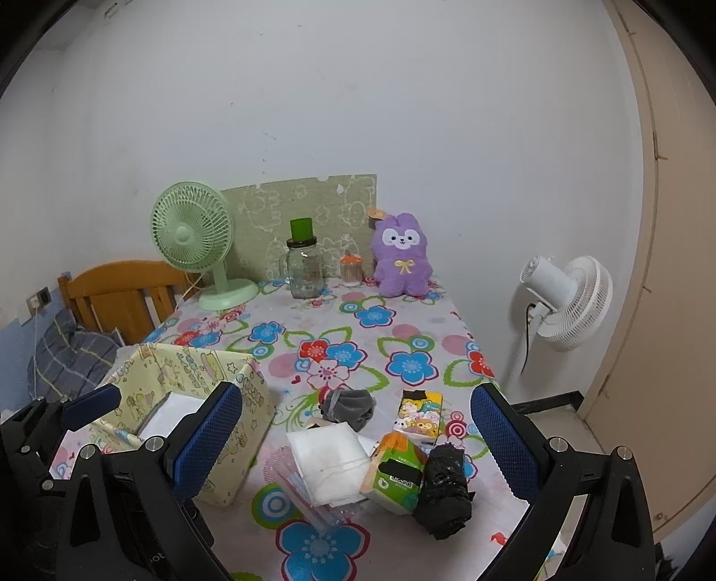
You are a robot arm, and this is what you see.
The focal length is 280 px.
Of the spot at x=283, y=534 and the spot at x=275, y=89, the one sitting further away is the spot at x=275, y=89.
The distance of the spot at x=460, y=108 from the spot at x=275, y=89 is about 19.6 in.
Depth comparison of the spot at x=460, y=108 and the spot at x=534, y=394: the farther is the spot at x=534, y=394.
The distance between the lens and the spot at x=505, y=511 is 7.3 in.
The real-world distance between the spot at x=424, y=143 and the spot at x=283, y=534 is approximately 31.9 in.
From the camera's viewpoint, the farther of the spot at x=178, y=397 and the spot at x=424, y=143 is the spot at x=424, y=143.
